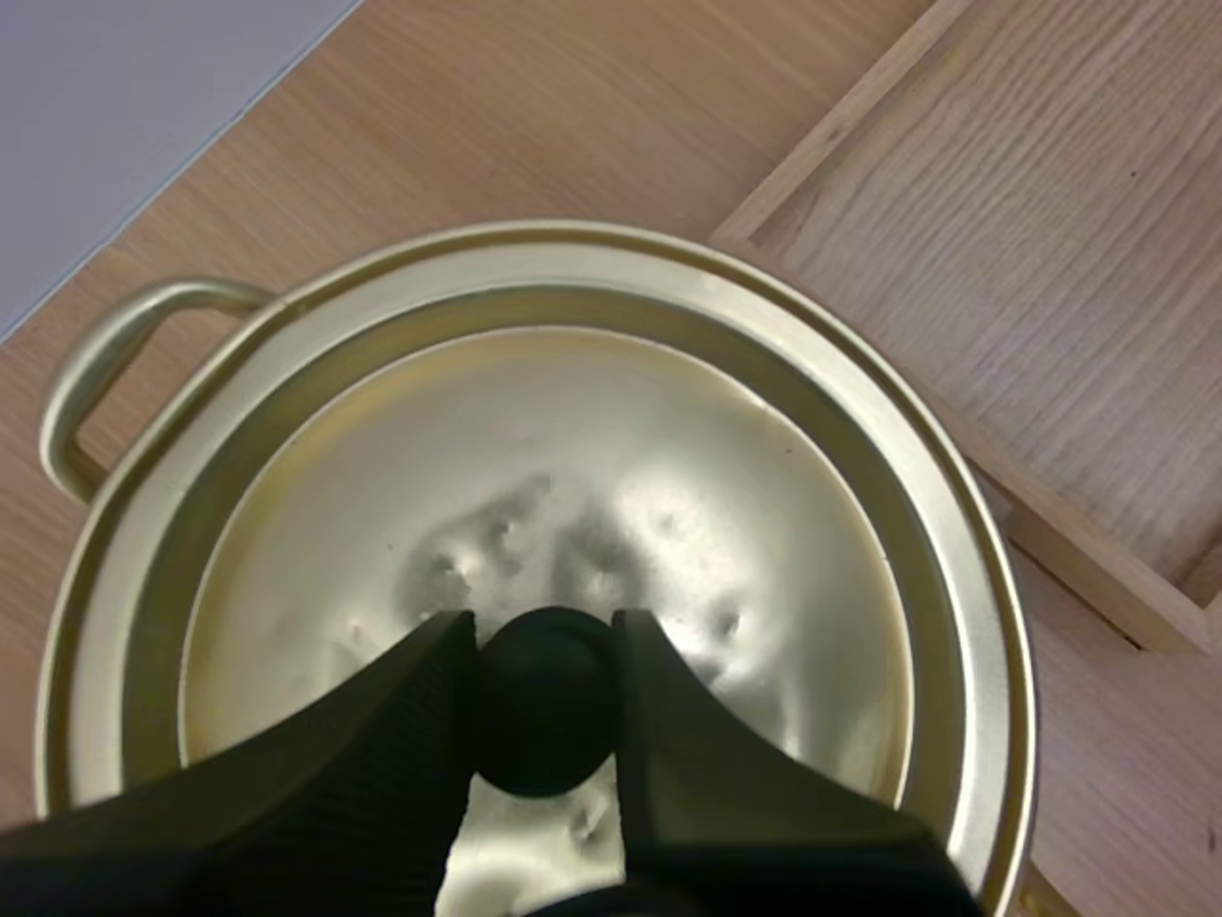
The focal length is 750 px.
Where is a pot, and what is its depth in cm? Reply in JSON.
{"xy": [506, 419], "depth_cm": 14.3}
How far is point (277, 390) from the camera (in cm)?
13.8
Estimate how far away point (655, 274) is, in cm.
13.7
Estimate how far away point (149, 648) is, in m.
0.133
